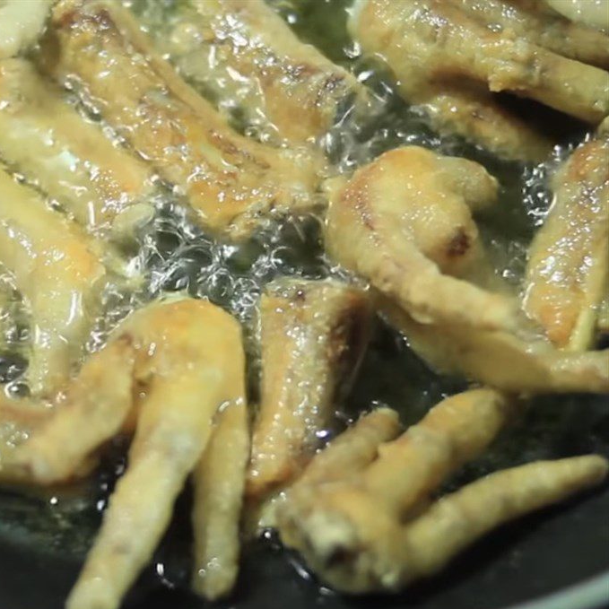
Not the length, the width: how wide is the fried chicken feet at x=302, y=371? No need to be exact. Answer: about 2 centimeters
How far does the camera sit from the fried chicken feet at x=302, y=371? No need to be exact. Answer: about 31 centimeters
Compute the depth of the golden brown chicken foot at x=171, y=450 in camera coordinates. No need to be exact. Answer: about 29 centimeters
